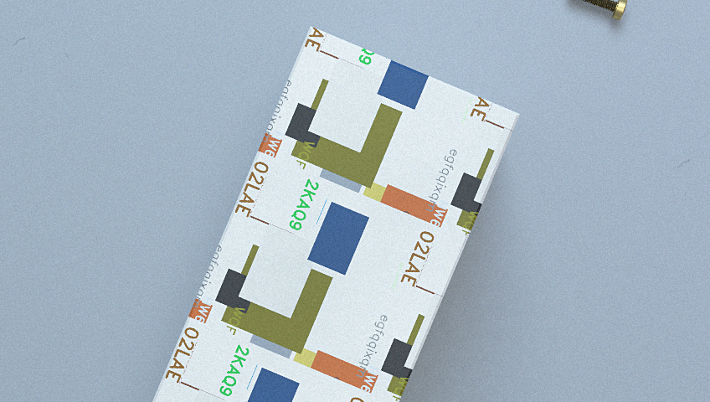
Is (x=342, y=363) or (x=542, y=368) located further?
(x=542, y=368)

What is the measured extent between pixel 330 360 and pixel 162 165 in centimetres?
11.3

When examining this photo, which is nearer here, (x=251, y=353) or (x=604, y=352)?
(x=251, y=353)

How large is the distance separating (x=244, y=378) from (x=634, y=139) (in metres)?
0.17

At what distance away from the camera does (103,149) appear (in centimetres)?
65.3

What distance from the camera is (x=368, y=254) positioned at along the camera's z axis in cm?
57.5

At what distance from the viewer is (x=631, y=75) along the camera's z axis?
2.144 ft

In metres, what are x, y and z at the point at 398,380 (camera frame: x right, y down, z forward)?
(0.013, 0.053, 0.575)

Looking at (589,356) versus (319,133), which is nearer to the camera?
(319,133)

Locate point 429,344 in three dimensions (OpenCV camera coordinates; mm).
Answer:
(25, 48, 652)

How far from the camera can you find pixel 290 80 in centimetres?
57.6

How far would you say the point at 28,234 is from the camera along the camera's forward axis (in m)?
0.65

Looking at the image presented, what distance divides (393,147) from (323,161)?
21mm

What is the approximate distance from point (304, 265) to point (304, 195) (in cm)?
2.0

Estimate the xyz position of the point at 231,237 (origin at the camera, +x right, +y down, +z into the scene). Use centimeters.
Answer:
(-3.6, 1.1, 57.5)

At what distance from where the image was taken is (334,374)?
0.57 meters

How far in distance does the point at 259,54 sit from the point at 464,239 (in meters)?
0.12

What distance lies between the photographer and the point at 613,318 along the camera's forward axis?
65.2cm

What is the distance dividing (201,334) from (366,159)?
7.1cm

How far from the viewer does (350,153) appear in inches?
22.65

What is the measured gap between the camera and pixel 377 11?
2.145 feet
